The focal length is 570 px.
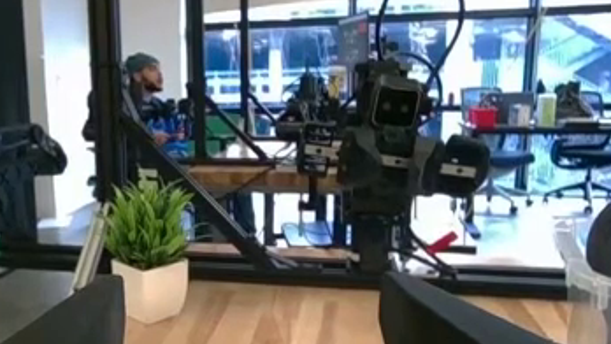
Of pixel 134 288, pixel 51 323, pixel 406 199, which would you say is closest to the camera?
pixel 51 323

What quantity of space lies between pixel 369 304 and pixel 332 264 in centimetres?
11.1

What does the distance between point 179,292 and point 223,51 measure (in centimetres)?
364.5

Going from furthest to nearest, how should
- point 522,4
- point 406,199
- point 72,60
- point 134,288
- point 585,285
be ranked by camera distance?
point 522,4 → point 72,60 → point 406,199 → point 134,288 → point 585,285

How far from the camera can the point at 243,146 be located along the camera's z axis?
2.372 metres

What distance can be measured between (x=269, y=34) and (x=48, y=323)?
4.510 m

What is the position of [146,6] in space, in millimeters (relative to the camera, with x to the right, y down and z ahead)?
(-1097, -1143, 3879)

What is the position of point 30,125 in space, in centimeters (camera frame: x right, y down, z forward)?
(-47.5, -8.3, 93.4)

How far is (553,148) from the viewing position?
4.395 m

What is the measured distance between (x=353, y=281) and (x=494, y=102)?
12.571 feet

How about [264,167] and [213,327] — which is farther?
[264,167]

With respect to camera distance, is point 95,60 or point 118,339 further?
point 95,60

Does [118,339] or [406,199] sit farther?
[406,199]

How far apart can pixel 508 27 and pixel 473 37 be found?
0.245 metres

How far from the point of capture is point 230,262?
2.694 ft

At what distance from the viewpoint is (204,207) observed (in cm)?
78.0

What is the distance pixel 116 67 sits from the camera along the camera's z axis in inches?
30.04

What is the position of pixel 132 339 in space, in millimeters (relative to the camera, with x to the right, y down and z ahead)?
(-186, 181, 586)

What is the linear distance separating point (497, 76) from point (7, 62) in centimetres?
350.3

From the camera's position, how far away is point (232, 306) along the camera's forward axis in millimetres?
691

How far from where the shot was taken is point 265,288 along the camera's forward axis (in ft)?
2.489

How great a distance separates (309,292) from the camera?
2.460 ft

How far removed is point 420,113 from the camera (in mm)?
611
